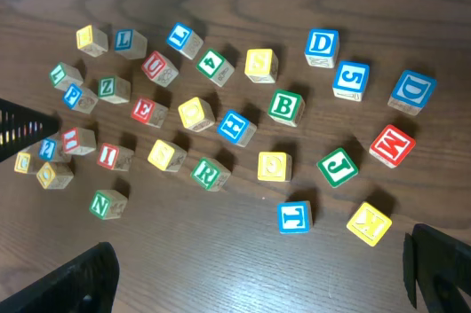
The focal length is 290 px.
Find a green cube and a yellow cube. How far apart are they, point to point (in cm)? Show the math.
Green cube: at (338, 168), depth ≈ 28.2 cm
Yellow cube: at (369, 223), depth ≈ 26.7 cm
Difference across the image ≈ 5.7 cm
Depth difference = 28.2 - 26.7 = 1.5 cm
Total distance = √(difference across the image² + depth difference²) = √(5.7² + 1.5²) = 5.9 cm
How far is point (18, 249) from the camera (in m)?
0.460
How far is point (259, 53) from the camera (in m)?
0.326
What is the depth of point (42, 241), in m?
0.444
